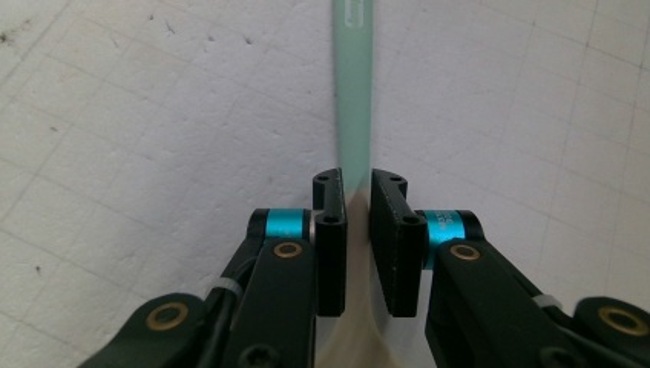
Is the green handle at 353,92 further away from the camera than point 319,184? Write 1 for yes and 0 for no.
1
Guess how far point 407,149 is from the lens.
Roughly 12.2 cm.
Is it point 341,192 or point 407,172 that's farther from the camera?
Point 407,172 is more distant.
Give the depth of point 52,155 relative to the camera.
11.3 cm from the camera.
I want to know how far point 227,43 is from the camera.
Around 12.9 cm.
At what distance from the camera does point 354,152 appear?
It's about 11.5 cm away.
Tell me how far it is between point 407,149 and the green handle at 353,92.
It comes to 3.0 cm.
